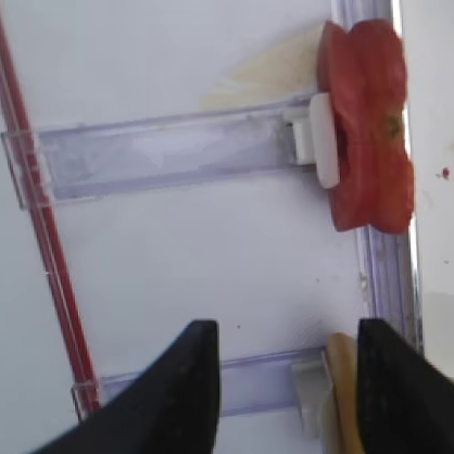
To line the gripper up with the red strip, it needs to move 0.117 m left.
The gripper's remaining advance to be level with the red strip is 0.151 m.
